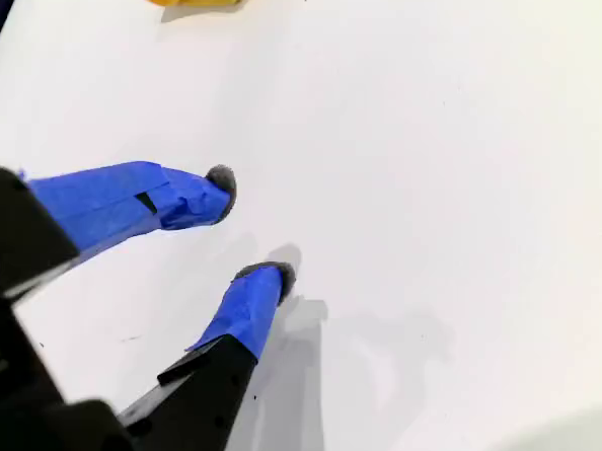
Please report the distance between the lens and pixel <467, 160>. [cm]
Around 14.4 centimeters.
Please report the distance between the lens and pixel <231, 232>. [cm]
Around 20.3 centimeters.
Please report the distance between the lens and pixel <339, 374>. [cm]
Around 15.1 centimeters.
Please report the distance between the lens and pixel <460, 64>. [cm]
Around 15.6 centimeters.
